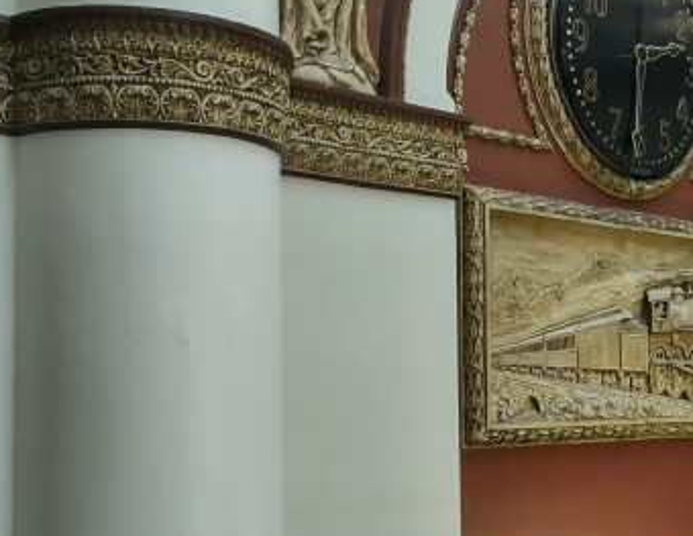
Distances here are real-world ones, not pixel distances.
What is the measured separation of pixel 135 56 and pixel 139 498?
155 centimetres

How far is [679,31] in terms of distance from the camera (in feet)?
23.8

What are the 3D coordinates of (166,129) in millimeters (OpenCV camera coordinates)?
(-625, -485, 4447)

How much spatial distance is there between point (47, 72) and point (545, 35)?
298 cm

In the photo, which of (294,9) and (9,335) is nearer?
(9,335)

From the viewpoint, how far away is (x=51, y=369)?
14.4 ft

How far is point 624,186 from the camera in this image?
6803 mm

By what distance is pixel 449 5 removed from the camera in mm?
6102

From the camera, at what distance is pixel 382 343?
5510mm

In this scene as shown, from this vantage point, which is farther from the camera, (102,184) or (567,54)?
(567,54)

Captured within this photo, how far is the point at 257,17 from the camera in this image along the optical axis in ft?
15.7

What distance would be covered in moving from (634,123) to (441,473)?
253cm

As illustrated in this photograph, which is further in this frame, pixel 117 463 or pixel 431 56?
pixel 431 56

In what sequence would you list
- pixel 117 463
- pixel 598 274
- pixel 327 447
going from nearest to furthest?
pixel 117 463, pixel 327 447, pixel 598 274

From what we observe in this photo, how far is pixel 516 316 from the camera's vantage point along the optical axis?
6142 mm

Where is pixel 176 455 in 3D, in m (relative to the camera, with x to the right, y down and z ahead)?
(-0.59, 0.66, 4.30)

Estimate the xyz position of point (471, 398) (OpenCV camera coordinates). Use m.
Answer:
(0.61, 0.64, 5.87)

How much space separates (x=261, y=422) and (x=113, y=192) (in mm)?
982

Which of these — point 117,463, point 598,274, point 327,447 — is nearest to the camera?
point 117,463

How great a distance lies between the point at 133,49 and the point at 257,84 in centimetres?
47

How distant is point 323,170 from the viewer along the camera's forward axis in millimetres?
5391

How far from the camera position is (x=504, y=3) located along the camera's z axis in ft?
21.2

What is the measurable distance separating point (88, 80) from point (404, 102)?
170cm
